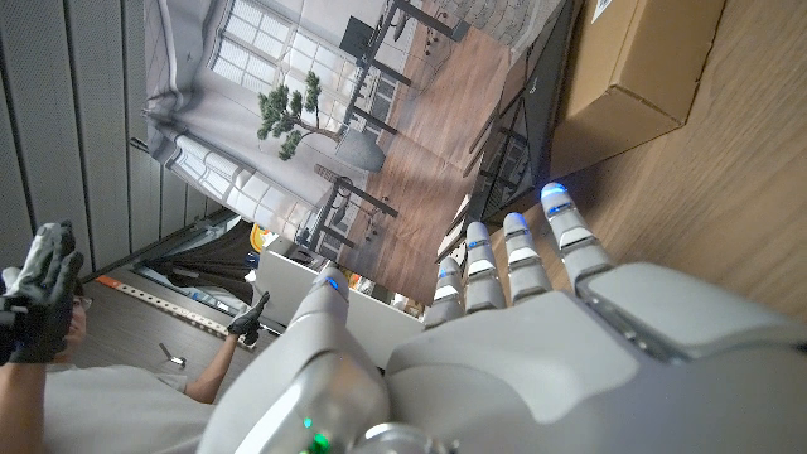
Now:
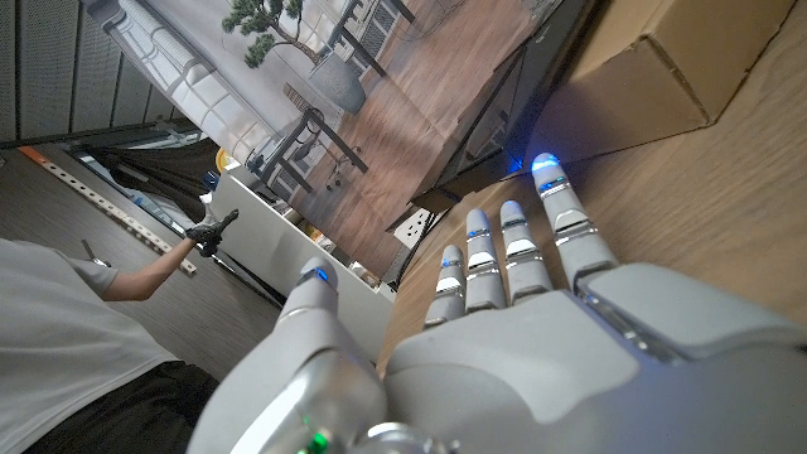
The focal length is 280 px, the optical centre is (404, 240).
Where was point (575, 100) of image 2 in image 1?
[574, 129]
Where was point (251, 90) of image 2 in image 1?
[288, 177]
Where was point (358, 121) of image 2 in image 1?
[382, 176]
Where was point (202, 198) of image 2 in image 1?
[247, 278]
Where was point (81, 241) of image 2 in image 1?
[158, 345]
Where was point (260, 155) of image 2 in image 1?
[305, 229]
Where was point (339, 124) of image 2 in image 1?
[366, 183]
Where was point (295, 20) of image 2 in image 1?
[314, 113]
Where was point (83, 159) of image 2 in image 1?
[145, 273]
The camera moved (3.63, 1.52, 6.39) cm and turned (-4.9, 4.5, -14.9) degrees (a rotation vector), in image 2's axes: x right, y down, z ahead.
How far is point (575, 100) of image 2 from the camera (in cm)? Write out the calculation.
In image 1: (574, 129)
Lens distortion: small, but non-square pixels can throw off triangulation
Estimated depth ≈ 19.5 cm
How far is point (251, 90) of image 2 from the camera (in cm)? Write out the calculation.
In image 1: (288, 177)
Lens distortion: small, but non-square pixels can throw off triangulation
Estimated depth ≈ 60.2 cm
